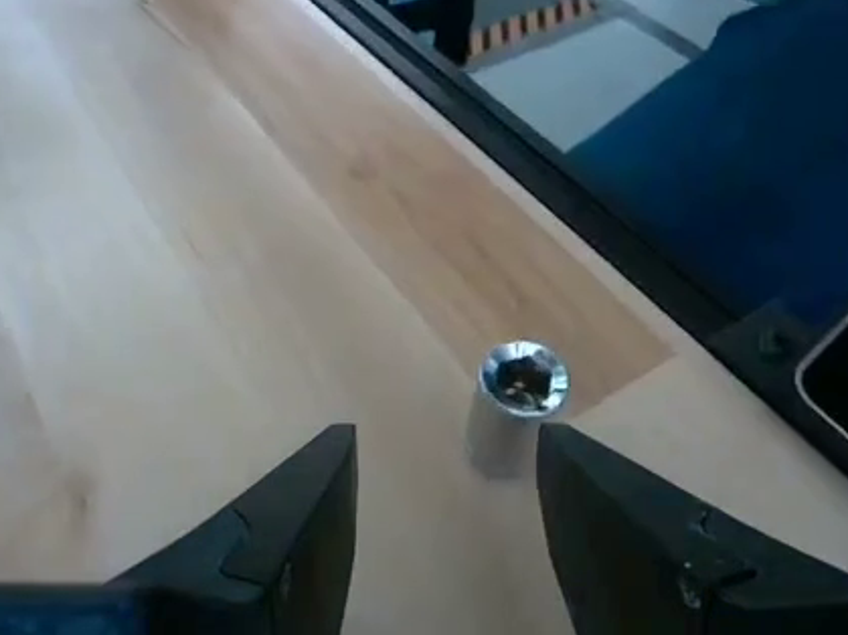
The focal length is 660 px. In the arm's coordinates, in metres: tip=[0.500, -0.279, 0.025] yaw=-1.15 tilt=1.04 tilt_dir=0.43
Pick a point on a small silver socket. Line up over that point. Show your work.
Small silver socket: pixel (521, 385)
Spot straight below the gripper: (449, 524)
Gap right in the picture ≈ 0.012 m
Gap up in the picture ≈ 0.015 m
Picture right, in the arm's axes = (cos(yaw), sin(yaw)) = (cos(-1.15), sin(-1.15)) = (0.408, -0.913)
Picture up, in the arm's axes = (-sin(yaw), cos(yaw)) = (0.913, 0.408)
Move = gap right × picture right + gap up × picture up = 0.012 × (0.408, -0.913) + 0.015 × (0.913, 0.408) = (0.019, -0.005) m
New position = tip + move = (0.500, -0.279) + (0.019, -0.005) = (0.519, -0.284) m
Length of the move = √(0.019² + (-0.005)²) = 0.01965 m
Lined up to begin with (within 0.02 m)? 0.01965 < 0.02, so yes
